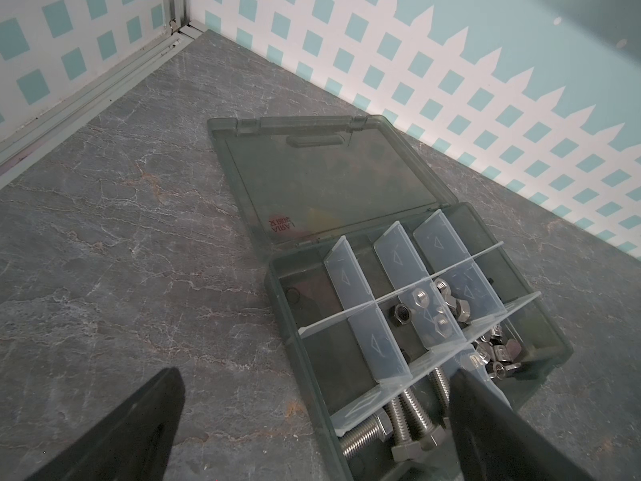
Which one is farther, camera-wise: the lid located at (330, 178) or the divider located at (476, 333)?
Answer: The lid
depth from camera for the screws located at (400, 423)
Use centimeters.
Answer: 23.8 cm
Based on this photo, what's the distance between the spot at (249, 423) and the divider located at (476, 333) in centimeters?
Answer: 22.3 cm
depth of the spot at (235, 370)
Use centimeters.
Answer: 22.7 cm
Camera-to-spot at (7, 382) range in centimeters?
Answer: 17.6 cm
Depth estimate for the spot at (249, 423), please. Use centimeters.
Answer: 21.4 cm
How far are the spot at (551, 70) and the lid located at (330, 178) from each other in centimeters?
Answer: 38.2 cm
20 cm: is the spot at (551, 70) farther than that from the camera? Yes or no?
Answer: Yes
